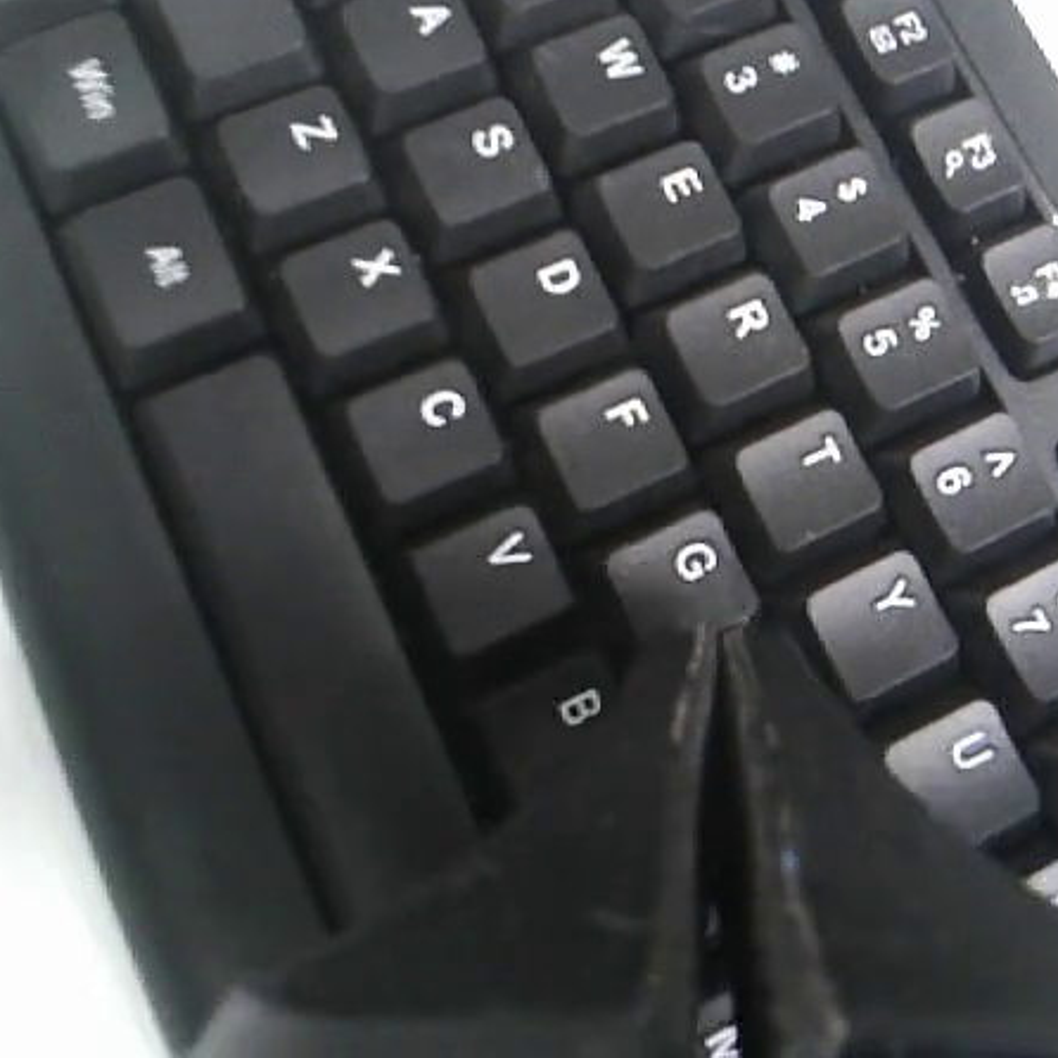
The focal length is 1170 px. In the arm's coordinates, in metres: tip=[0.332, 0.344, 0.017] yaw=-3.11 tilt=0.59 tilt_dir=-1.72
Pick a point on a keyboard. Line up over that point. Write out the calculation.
Keyboard: pixel (402, 371)
Spot straight below the gripper: (704, 764)
Offset right in the picture ~ -0.036 m
Offset up in the picture ~ 0.044 m
Picture right, in the arm's axes = (cos(yaw), sin(yaw)) = (cos(-3.11), sin(-3.11)) = (-1.000, -0.032)
Picture up, in the arm's axes = (-sin(yaw), cos(yaw)) = (0.032, -1.000)
Move = offset right * picture right + offset up * picture up = -0.036 * (-1.000, -0.032) + 0.044 * (0.032, -1.000) = (0.037, -0.043) m
Goal = tip + move = (0.332, 0.344) + (0.037, -0.043) = (0.369, 0.301) m
Length of the move = sqrt(0.037**2 + (-0.043)**2) = 0.057 m
Lined up before the move (within 0.02 m)? 0.057 >= 0.02, so no
